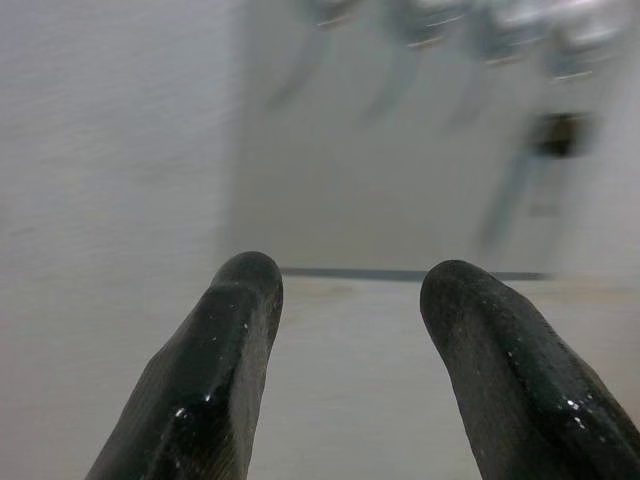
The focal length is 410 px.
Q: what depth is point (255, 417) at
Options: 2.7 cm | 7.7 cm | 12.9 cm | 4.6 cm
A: 7.7 cm
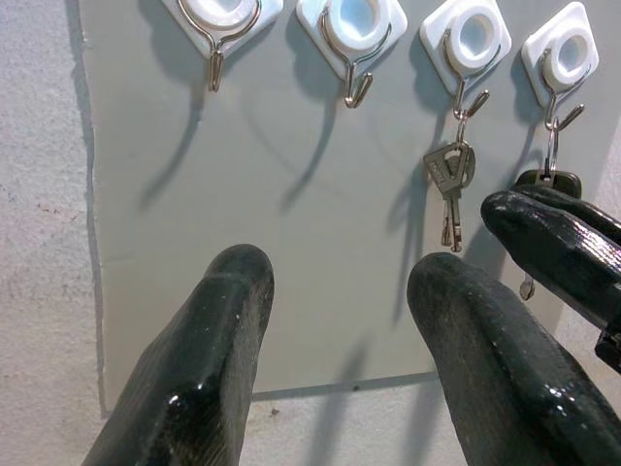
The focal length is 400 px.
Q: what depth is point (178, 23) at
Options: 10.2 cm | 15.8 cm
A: 15.8 cm
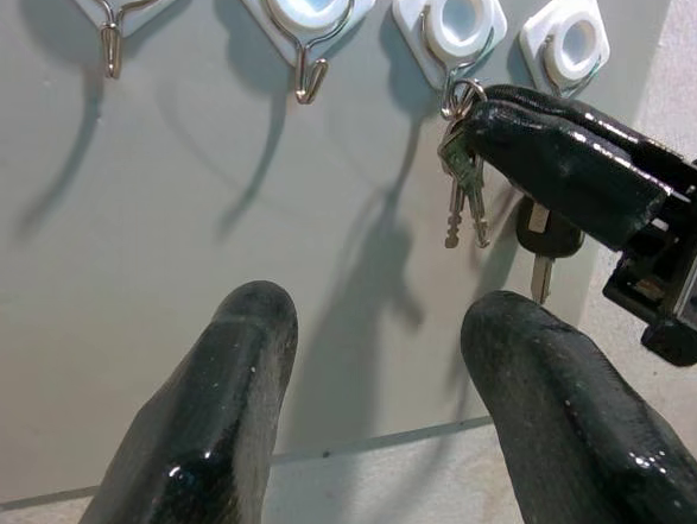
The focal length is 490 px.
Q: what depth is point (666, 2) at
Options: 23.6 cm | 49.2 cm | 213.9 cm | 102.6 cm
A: 23.6 cm
